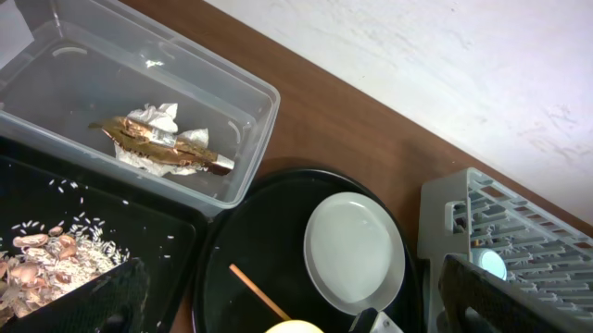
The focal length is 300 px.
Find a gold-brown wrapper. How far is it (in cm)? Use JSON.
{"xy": [141, 139], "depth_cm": 36.4}
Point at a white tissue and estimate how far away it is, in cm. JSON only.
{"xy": [157, 117], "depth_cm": 38.2}
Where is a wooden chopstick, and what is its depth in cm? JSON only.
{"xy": [233, 267], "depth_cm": 40.6}
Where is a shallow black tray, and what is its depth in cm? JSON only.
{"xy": [256, 235], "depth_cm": 43.6}
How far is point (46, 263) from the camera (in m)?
0.314
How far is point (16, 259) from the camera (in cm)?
30.7
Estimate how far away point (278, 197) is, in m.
0.471
